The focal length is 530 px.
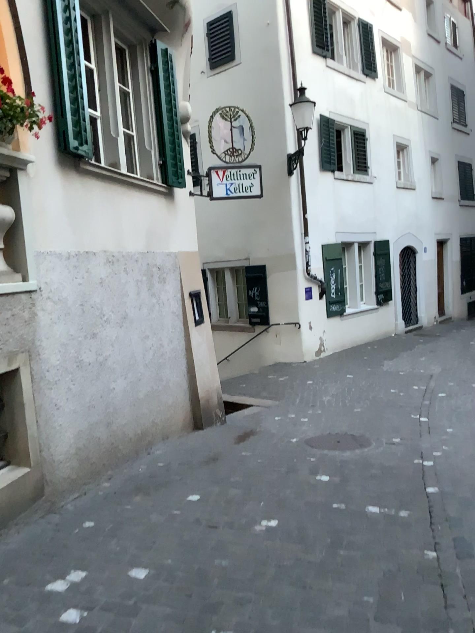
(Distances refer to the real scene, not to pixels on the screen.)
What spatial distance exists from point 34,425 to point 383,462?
2922 mm

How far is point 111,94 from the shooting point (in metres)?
4.78

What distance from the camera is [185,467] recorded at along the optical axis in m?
4.64

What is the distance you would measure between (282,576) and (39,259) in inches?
102

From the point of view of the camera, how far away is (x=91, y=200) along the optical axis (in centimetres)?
446

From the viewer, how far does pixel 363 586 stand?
2590mm

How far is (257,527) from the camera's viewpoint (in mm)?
3316

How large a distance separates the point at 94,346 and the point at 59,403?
66 centimetres

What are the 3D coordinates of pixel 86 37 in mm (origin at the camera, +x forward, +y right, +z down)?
(4242, -1207, -2195)

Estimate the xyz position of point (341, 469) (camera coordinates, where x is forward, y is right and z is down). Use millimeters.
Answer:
(4469, 891, 1360)

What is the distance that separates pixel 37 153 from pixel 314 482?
325 centimetres

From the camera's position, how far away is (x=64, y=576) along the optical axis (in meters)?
2.69

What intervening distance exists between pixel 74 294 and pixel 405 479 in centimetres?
301

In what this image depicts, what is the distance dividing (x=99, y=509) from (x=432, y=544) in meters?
2.18

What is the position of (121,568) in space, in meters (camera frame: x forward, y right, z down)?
(2.77, -0.61, 1.36)

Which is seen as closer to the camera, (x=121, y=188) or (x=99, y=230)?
(x=99, y=230)

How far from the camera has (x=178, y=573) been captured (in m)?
2.71

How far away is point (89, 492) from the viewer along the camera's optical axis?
13.2ft

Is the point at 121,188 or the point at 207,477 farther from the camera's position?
the point at 121,188

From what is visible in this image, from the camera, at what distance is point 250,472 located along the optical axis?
4457mm
